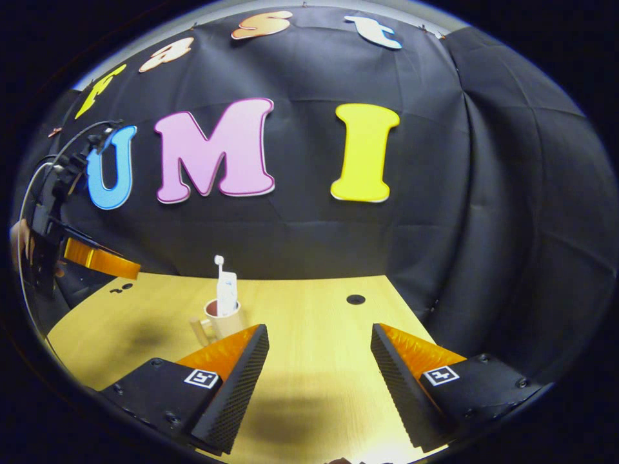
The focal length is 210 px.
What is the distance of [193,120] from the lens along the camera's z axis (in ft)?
1.490

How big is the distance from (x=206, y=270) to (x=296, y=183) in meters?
0.480

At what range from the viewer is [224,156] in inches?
20.07

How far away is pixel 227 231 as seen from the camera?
612 mm

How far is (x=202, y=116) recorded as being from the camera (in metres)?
0.456

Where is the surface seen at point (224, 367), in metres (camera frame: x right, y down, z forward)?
(-0.045, 0.078, 0.079)

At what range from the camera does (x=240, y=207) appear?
0.579 metres

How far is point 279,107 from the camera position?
1.566ft

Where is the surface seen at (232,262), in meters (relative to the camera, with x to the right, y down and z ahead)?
(-0.262, 0.116, 0.665)

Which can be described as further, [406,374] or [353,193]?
[353,193]

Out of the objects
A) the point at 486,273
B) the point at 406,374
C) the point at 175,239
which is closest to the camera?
the point at 406,374

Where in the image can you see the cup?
[225,321]

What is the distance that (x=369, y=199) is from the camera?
0.580 meters

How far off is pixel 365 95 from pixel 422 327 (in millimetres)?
724

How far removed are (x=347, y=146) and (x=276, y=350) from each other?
59.1cm

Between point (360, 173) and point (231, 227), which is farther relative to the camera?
point (231, 227)

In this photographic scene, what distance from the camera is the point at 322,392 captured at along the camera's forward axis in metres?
0.251

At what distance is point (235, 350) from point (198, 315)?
47.1cm

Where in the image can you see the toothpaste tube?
[227, 290]
